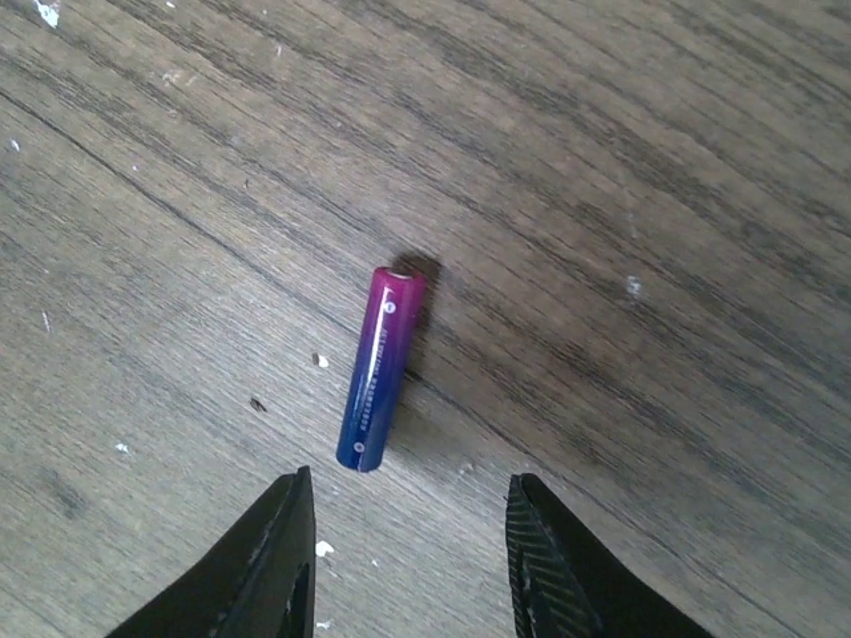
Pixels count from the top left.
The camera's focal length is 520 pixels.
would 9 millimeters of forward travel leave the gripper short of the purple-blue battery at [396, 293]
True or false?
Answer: True
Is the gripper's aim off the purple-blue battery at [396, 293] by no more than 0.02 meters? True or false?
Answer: False
